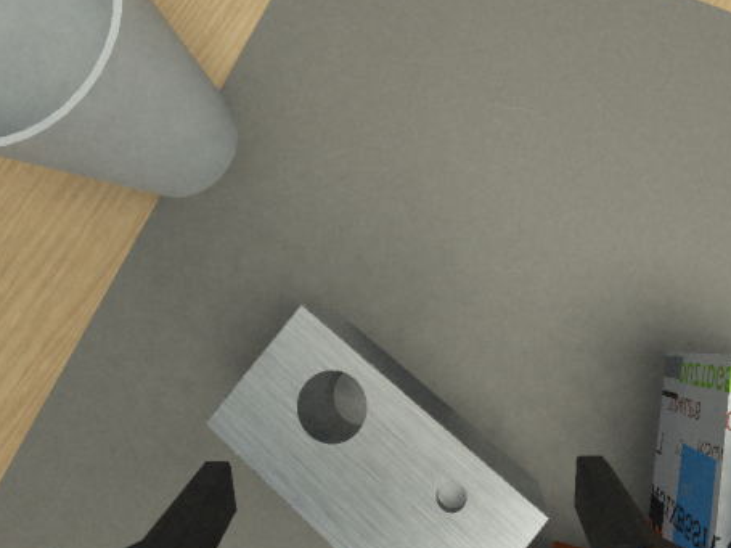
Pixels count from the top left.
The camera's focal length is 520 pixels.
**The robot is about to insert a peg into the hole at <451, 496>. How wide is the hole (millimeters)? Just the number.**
11

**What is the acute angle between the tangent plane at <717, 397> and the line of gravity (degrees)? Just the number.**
0

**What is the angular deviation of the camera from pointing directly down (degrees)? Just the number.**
16

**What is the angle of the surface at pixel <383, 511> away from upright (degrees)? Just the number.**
90

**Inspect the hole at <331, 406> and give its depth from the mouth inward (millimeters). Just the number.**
46

